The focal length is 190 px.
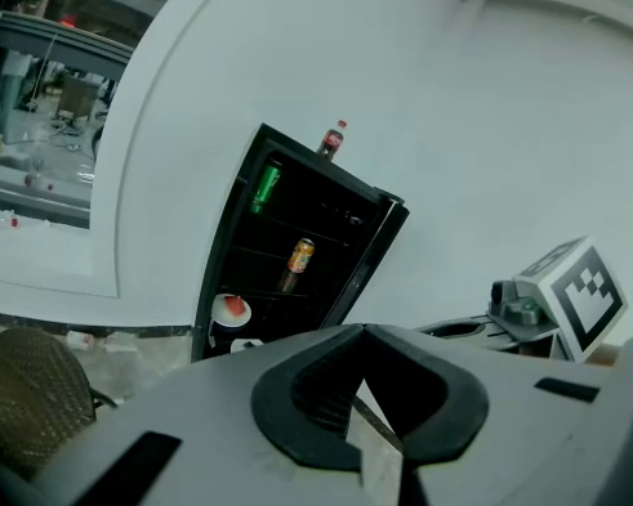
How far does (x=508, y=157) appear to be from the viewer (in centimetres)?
47.0

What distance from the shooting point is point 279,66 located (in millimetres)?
451

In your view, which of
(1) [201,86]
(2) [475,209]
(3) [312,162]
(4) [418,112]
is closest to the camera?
(3) [312,162]

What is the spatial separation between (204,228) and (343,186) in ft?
1.721

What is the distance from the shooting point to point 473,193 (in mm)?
579

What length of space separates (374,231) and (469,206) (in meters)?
0.465

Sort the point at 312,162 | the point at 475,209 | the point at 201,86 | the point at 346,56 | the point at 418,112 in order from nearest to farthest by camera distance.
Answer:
the point at 312,162, the point at 201,86, the point at 346,56, the point at 475,209, the point at 418,112

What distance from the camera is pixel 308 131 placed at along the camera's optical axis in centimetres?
61.6

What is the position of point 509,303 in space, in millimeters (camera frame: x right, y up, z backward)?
(149, -46, -107)

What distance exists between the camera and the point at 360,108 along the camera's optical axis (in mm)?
630

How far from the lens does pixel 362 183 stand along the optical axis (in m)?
0.425

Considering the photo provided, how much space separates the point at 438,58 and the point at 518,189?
2.758 ft

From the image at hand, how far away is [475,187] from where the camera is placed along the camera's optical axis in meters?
0.575

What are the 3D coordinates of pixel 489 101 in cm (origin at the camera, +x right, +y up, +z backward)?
(72.5, 67.0, -48.4)

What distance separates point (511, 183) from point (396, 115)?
0.586 m

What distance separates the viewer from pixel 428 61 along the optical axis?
1.937 feet

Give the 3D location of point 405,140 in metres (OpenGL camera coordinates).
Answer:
(0.404, 0.534, -0.763)

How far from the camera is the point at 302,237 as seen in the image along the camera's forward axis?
0.701 m

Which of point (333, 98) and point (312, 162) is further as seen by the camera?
point (333, 98)

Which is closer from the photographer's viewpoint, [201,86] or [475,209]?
[201,86]

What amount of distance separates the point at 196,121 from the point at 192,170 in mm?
146

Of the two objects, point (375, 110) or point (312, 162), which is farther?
point (375, 110)

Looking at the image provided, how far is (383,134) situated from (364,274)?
65.8cm
